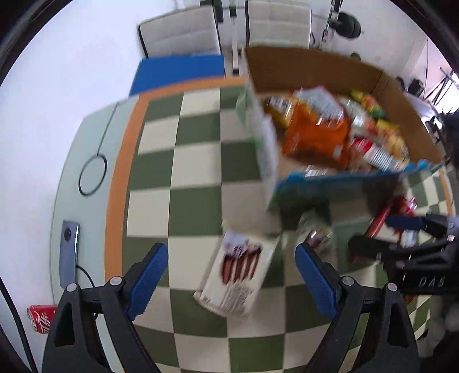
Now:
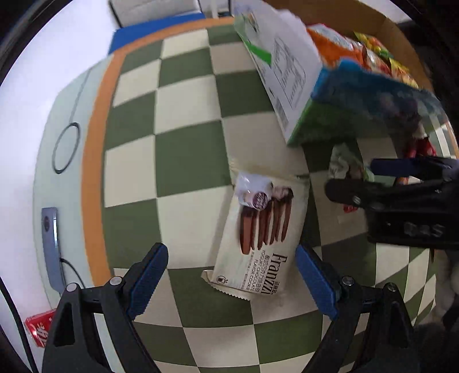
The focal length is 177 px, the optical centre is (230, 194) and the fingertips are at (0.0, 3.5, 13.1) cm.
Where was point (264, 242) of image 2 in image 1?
[238, 278]
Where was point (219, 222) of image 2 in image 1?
[210, 260]
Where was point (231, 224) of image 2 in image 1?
[217, 263]
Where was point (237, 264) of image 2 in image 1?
[219, 291]
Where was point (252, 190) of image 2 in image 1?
[233, 244]
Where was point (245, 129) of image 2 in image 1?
[237, 195]
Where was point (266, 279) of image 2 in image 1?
[237, 303]
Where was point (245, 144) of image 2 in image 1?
[236, 206]
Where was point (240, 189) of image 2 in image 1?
[225, 242]
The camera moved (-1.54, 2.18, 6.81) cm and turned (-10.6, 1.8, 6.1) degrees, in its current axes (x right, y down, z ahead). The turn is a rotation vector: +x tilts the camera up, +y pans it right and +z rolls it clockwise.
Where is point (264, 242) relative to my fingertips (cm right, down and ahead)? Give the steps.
Match in image 1: (238, 278)
Lens distortion: small
Without the rotation = (238, 278) rotated by (10.6, -1.8, -6.1) degrees = (239, 240)
Shift in x = 239 − 264 = -25 px
Pixels from centre = 239 − 230 = 9 px
Depth = (focal length × move right − pixels from centre × move ahead) ÷ shift = (177 × (-1.54) − 9 × 6.81) ÷ (-25) = (-272.58 − 61.29) ÷ (-25) = -333.87 ÷ (-25) = 13.4 cm
Right of the camera = (x − centre x) × depth ÷ focal length = (264 − 230) × 13.4 ÷ 177 = 2.6 cm
Down from the camera = (y − centre y) × depth ÷ focal length = (242 − 194) × 13.4 ÷ 177 = 3.6 cm
From the fingertips = (right, down, depth) − fingertips = (2.6, 3.6, 13.4) − (0.0, 3.5, 13.1) = (2.6, 0.1, 0.3) cm
Is that point where the fingertips would close? maybe
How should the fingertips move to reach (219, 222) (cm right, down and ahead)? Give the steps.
Match in image 1: (210, 260)
Lens distortion: small
Without the rotation = (210, 260) rotated by (10.6, -1.8, -6.1) degrees = (211, 227)
Shift in x = 211 − 219 = -8 px, too small to triangulate
Depth ≈ 16.5 cm
Right of the camera = (x − centre x) × depth ÷ focal length = (219 − 230) × 16.5 ÷ 177 = -1.0 cm
Down from the camera = (y − centre y) × depth ÷ focal length = (222 − 194) × 16.5 ÷ 177 = 2.6 cm
From the fingertips = (right, down, depth) − fingertips = (-1.0, 2.6, 16.5) − (0.0, 3.5, 13.1) = (-1.0, -0.9, 3.4) cm
Is that point where the fingertips would close? no
